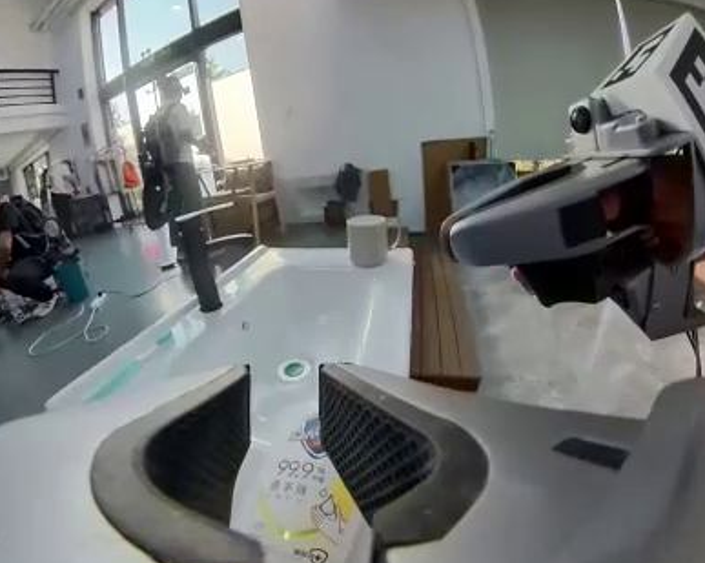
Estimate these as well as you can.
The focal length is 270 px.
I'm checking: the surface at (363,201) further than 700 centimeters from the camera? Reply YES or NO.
NO.
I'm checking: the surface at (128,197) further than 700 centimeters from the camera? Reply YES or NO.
NO.
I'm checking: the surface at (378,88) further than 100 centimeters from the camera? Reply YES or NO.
YES.
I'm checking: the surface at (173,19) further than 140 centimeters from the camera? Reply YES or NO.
YES.
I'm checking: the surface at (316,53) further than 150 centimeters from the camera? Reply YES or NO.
YES.
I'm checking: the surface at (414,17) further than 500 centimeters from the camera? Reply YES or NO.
NO.
